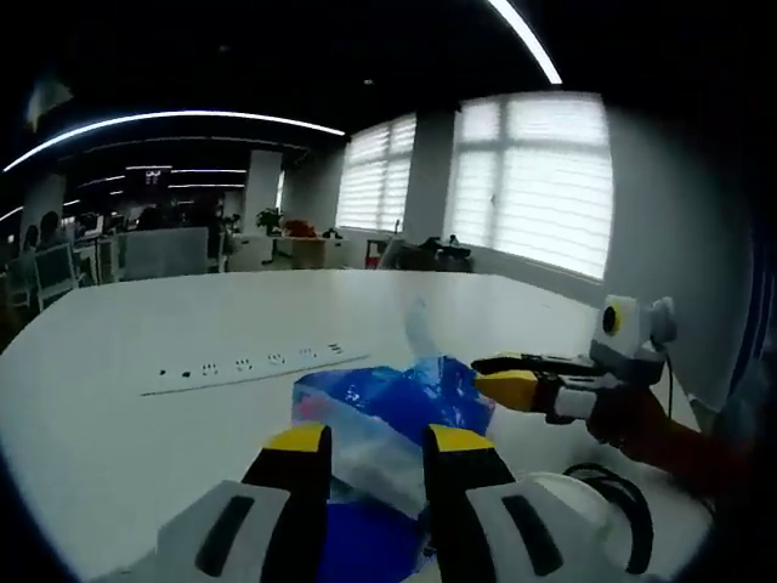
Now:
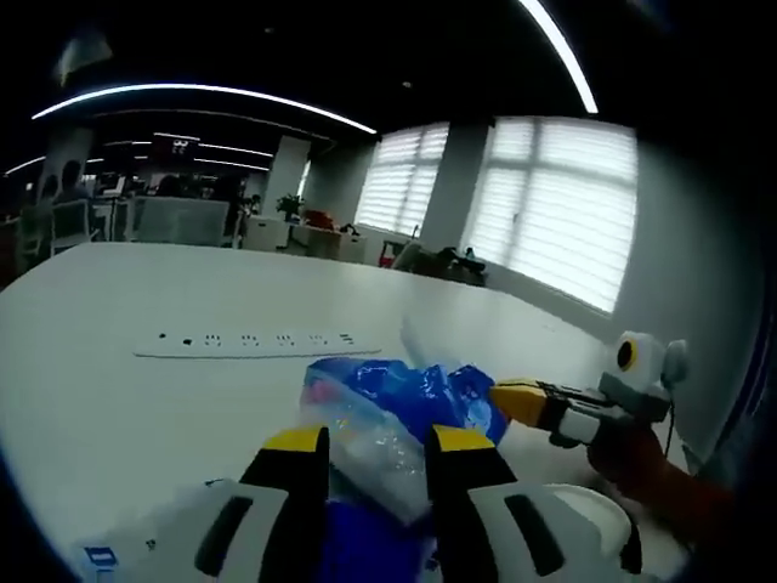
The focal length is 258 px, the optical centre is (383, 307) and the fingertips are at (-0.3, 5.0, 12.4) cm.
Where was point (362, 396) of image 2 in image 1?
[349, 406]
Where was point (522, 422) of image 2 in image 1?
[515, 408]
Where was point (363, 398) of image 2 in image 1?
[351, 408]
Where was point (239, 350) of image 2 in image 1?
[234, 375]
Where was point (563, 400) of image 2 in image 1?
[555, 379]
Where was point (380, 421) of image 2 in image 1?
[369, 428]
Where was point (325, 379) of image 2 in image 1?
[313, 394]
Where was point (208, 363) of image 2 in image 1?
[205, 393]
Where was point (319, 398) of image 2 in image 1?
[309, 413]
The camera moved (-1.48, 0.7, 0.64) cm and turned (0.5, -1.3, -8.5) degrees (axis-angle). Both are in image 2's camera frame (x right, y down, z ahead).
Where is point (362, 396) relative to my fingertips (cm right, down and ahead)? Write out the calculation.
In image 1: (349, 406)
Lens distortion: too large to triangulate
Estimated depth ≈ 13.4 cm
Right of the camera ≈ -1.1 cm
Down from the camera ≈ 4.8 cm
From the fingertips = (right, down, depth) − fingertips = (-1.1, 4.8, 13.4) − (-0.3, 5.0, 12.4) = (-0.8, -0.2, 1.0) cm
Between the fingers? maybe
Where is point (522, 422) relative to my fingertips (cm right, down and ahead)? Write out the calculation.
In image 1: (515, 408)
Lens distortion: too large to triangulate
Estimated depth ≈ 16.3 cm
Right of the camera ≈ 10.7 cm
Down from the camera ≈ 8.8 cm
From the fingertips = (right, down, depth) − fingertips = (10.7, 8.8, 16.3) − (-0.3, 5.0, 12.4) = (11.0, 3.8, 3.9) cm
Between the fingers? no
